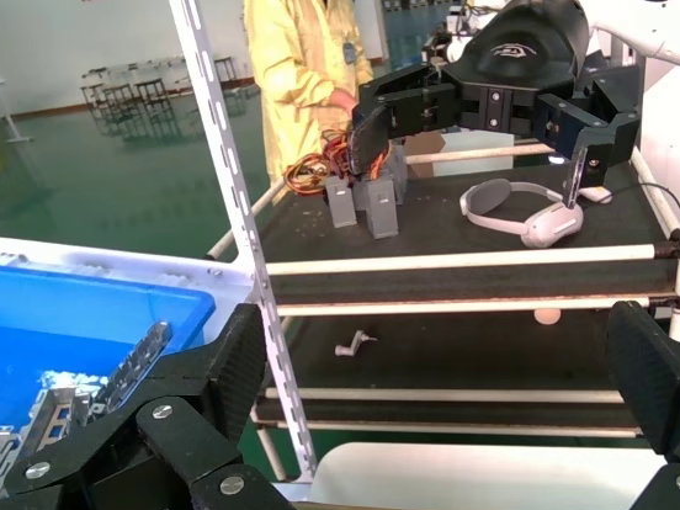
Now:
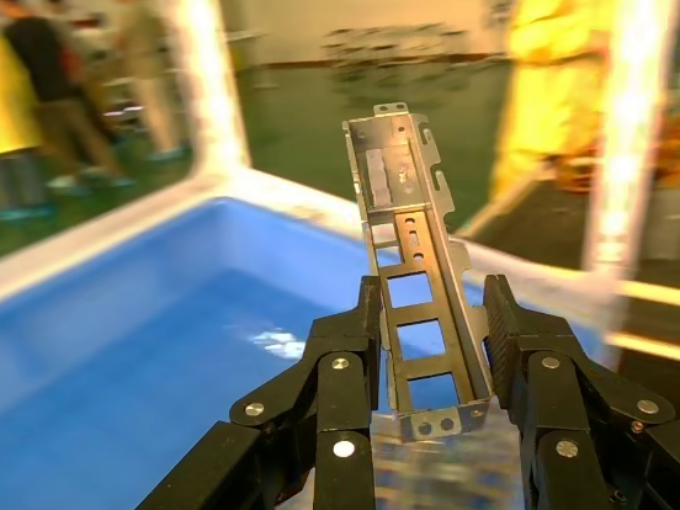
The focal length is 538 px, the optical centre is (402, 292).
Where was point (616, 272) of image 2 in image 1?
[256, 252]
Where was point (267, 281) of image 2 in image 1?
out of view
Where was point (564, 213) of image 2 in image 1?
[310, 215]
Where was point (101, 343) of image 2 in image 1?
out of view
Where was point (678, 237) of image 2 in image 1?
[392, 216]
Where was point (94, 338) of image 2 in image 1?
out of view
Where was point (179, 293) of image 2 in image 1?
out of view
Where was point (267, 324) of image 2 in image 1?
out of view
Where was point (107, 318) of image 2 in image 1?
out of view
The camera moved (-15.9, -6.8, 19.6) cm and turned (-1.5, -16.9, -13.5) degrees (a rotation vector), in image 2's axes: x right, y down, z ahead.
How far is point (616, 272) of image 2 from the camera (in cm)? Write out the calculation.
Match in image 1: (256, 252)
Lens distortion: small
With the camera's turn undone = (256, 252) rotated by (1.5, 16.9, 13.5) degrees = (431, 226)
Shift in x = 431 − 616 = -185 px
Pixels from centre = 431 − 402 = 29 px
Depth = (focal length × move right − pixels from centre × move ahead) ÷ shift = (538 × (-15.9) − 29 × 19.6) ÷ (-185) = (-8554.2 − 568.4) ÷ (-185) = -9122.6 ÷ (-185) = 49.3 cm
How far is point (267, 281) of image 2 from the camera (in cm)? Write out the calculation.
Match in image 1: out of view, so can't triangulate
Estimated depth ≈ 52.5 cm
